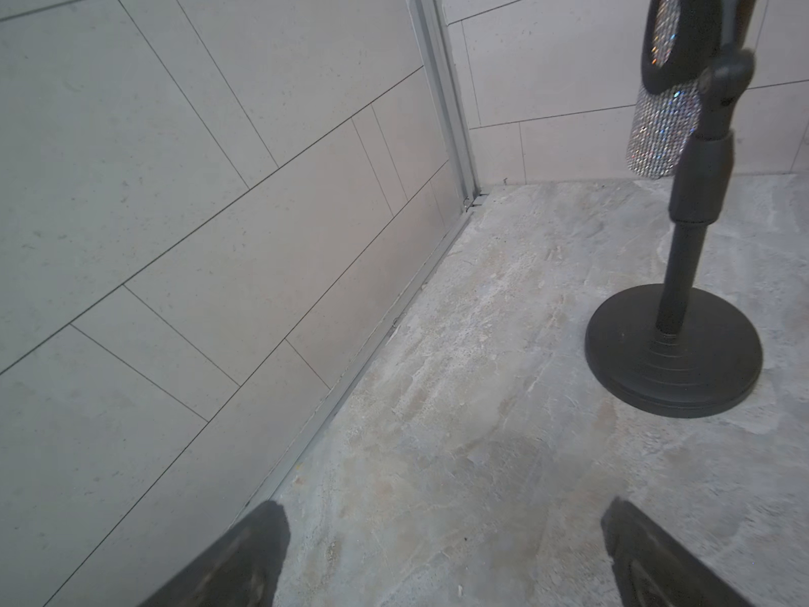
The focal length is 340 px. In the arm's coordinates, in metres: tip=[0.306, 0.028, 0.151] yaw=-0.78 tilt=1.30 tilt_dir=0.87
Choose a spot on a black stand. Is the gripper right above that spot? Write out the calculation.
Black stand: pixel (675, 357)
Where the gripper would land: (516, 606)
Gap right in the picture ≈ 0.134 m
Gap up in the picture ≈ 0.121 m
Picture right, in the arm's axes = (cos(yaw), sin(yaw)) = (cos(-0.78), sin(-0.78)) = (0.711, -0.703)
Picture up, in the arm's axes = (-sin(yaw), cos(yaw)) = (0.703, 0.711)
Move = gap right × picture right + gap up × picture up = 0.134 × (0.711, -0.703) + 0.121 × (0.703, 0.711) = (0.180, -0.008) m
Goal = tip + move = (0.306, 0.028) + (0.180, -0.008) = (0.486, 0.020) m
Distance to move = √(0.180² + (-0.008)²) = 0.180 m
Lined up (within 0.02 m)? 0.180 ≥ 0.02, so no
